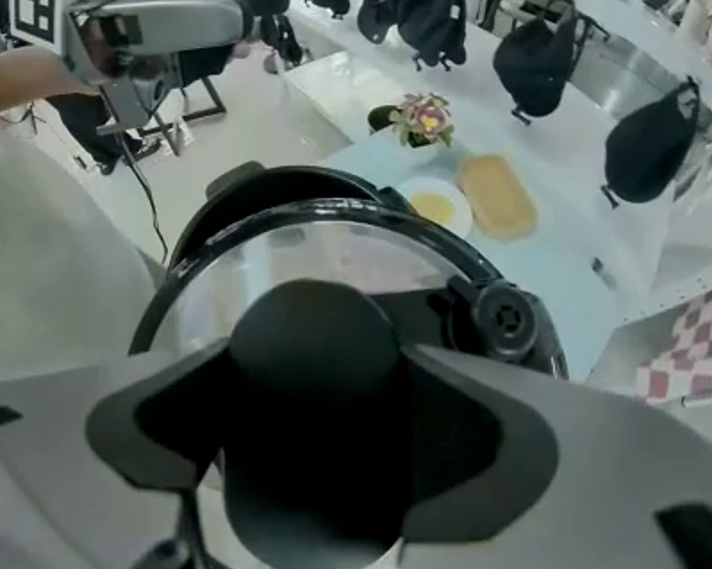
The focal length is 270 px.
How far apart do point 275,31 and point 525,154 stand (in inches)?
51.76

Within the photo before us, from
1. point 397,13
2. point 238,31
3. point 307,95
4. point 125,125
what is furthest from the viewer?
point 307,95

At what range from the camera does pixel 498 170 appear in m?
0.487

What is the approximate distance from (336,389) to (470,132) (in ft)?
2.270

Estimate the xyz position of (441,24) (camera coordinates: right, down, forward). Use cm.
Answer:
(21.3, -55.1, 40.9)

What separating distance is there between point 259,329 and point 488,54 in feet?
3.785

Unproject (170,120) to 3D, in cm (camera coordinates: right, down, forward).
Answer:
(-126.2, -106.2, 133.4)

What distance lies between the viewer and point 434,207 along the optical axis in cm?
48.6

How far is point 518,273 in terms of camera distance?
1.509 ft

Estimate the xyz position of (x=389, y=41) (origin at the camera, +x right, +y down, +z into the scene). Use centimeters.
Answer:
(13.4, -75.7, 63.9)

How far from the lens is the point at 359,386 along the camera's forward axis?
4.06 inches

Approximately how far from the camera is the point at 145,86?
0.412 ft

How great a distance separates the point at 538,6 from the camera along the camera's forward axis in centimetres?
67.7

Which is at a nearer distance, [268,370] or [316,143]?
[268,370]

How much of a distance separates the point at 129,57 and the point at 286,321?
21.7 centimetres

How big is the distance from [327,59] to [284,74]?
12.42 inches

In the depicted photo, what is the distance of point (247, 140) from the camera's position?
137.7 centimetres

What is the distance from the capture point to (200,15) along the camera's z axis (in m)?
0.075

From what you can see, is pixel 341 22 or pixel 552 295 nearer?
pixel 552 295

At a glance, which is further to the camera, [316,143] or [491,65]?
[316,143]

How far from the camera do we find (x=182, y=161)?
130.7 cm

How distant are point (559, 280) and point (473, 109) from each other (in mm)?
489

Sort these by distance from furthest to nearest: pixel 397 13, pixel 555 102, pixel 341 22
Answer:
1. pixel 341 22
2. pixel 397 13
3. pixel 555 102
